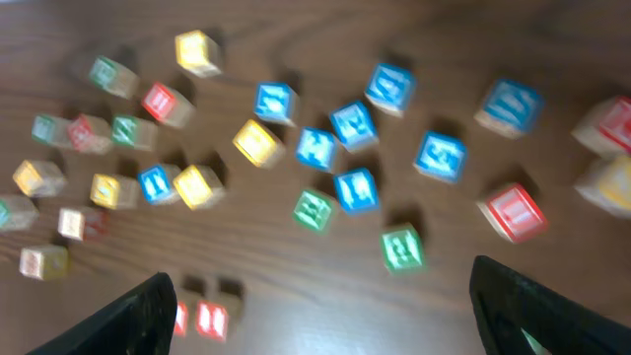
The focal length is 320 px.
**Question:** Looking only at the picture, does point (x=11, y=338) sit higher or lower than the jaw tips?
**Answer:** Lower.

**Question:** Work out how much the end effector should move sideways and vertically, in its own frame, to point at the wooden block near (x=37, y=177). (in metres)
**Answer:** Left: 0.32 metres, down: 0.08 metres.

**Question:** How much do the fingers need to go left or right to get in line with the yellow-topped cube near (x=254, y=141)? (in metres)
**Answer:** Left: 0.06 metres.

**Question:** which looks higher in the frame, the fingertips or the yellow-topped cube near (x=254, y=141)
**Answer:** The yellow-topped cube near (x=254, y=141).

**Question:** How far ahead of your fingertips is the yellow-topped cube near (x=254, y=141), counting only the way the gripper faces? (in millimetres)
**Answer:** 214 millimetres.

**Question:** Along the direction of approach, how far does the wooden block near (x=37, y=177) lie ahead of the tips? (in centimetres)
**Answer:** 26 centimetres.

